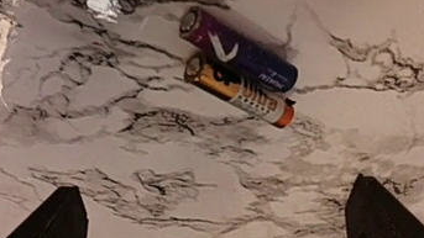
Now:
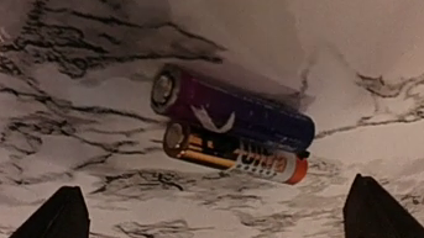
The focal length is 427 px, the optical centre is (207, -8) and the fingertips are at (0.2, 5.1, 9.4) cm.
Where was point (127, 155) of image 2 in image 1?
[154, 91]
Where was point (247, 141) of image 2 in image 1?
[247, 76]
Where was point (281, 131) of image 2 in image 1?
[271, 66]
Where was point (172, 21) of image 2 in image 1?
out of view
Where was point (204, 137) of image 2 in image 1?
[215, 68]
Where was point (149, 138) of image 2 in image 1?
[172, 75]
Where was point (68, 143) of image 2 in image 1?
[111, 75]
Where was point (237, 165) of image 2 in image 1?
[239, 96]
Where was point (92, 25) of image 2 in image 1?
out of view
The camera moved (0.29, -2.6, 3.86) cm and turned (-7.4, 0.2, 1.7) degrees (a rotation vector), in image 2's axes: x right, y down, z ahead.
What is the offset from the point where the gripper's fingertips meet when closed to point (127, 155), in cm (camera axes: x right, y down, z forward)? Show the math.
In image 1: (154, 91)
Lens distortion: significant, but it mostly cancels in the depth
Without the rotation = (154, 91) rotated by (7.4, -0.2, -1.7) degrees = (156, 36)
Disparity in y = 36 - 155 = -119 px
Pixels from centre = 36 - (-8) = 44 px
Depth = (focal length * move down - pixels from centre * move ahead) / disparity = (427 * (-2.6) - 44 * 3.86) / (-119) = (-1110.2 - 169.84) / (-119) = -1280.04 / (-119) = 10.8 cm
Right of the camera ~ -2.2 cm
Down from the camera ~ 4.4 cm
From the fingertips = (right, down, depth) - fingertips = (-2.2, 4.4, 10.8) - (0.2, 5.1, 9.4) = (-2.4, -0.7, 1.4) cm
Between the fingers? no
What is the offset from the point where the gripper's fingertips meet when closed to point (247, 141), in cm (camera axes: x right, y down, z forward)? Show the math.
In image 1: (247, 76)
Lens distortion: small
Without the rotation = (247, 76) rotated by (7.4, -0.2, -1.7) degrees = (246, 19)
Disparity in y = 19 - 141 = -122 px
Pixels from centre = 19 - (-8) = 27 px
Depth = (focal length * move down - pixels from centre * move ahead) / disparity = (427 * (-2.6) - 27 * 3.86) / (-122) = (-1110.2 - 104.22) / (-122) = -1214.42 / (-122) = 10.0 cm
Right of the camera ~ 1.0 cm
Down from the camera ~ 3.6 cm
From the fingertips = (right, down, depth) - fingertips = (1.0, 3.6, 10.0) - (0.2, 5.1, 9.4) = (0.8, -1.5, 0.6) cm
Between the fingers? maybe
